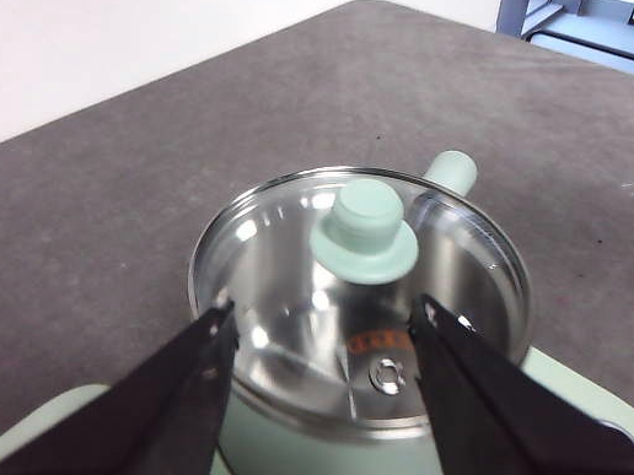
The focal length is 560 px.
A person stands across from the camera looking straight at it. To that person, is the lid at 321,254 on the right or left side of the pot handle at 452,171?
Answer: right
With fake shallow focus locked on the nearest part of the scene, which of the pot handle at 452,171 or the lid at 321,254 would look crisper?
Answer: the lid
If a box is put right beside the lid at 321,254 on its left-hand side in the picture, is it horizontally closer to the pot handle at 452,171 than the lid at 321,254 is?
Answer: no
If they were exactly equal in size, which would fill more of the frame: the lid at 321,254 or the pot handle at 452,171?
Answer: the lid
